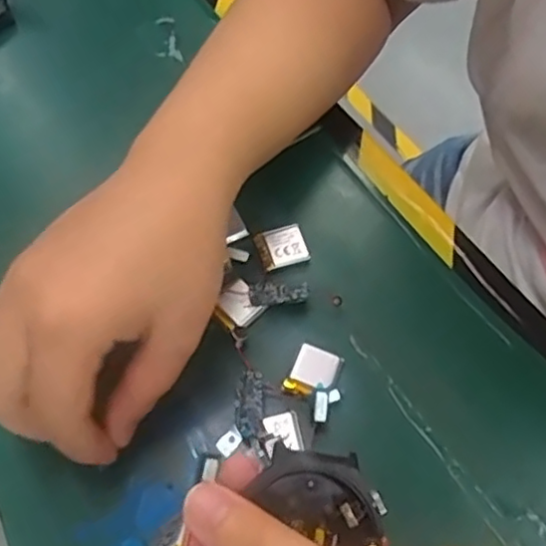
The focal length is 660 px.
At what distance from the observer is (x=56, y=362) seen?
0.749 feet

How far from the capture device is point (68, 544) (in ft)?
0.885

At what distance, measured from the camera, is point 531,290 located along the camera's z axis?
1.263 ft

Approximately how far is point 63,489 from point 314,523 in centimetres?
12.0

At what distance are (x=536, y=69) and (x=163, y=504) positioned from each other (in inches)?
9.74

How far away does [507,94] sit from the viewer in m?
0.319

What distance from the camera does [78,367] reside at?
0.232m

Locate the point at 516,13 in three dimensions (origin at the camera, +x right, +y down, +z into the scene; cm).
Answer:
(10.7, -11.4, 28.3)

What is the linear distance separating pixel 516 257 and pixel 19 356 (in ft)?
0.949

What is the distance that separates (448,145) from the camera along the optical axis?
0.537 meters

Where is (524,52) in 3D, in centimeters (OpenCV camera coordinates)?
(11.3, -9.9, 29.0)

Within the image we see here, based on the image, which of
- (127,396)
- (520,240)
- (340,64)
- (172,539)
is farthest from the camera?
(520,240)

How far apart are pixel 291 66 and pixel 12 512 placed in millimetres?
230

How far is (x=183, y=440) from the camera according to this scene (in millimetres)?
289

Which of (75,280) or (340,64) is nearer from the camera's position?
(75,280)

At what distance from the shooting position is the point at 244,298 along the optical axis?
0.307m

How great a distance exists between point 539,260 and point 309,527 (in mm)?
236

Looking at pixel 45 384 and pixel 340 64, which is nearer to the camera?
pixel 45 384

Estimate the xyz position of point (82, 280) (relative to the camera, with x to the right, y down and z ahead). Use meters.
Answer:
(-0.067, 0.003, 0.232)

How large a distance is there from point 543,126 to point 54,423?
0.246 m

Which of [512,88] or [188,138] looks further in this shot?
[512,88]

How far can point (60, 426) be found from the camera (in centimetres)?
24.3

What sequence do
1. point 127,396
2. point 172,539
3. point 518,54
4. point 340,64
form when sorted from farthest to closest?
point 340,64 > point 518,54 > point 127,396 > point 172,539
